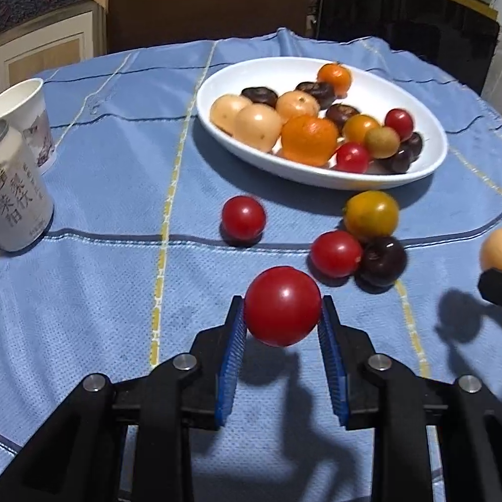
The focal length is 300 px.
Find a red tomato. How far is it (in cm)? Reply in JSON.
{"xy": [284, 298], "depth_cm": 10.3}
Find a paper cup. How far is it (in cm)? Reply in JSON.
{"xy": [35, 124], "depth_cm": 19.3}
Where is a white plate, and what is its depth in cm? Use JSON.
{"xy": [371, 95], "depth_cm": 35.0}
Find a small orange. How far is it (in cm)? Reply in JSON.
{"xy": [308, 139], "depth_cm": 22.0}
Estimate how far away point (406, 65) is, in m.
0.505
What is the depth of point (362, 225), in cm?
19.3
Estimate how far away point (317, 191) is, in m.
0.240
